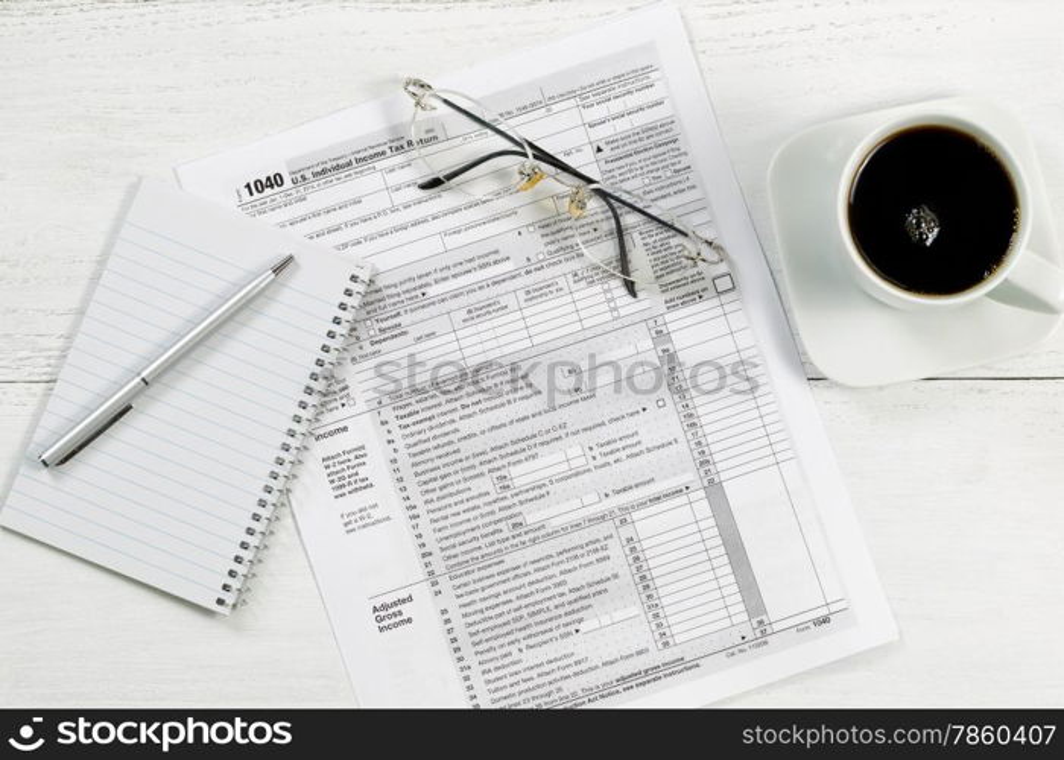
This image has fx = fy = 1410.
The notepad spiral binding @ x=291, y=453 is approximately 1.0 cm in width.
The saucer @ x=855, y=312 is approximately 12.0 cm in width.
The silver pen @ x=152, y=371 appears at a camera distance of 57.9 cm.
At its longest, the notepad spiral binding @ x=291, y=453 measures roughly 14.8 cm.
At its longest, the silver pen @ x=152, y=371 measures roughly 13.3 cm.
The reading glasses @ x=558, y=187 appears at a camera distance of 58.8 cm.
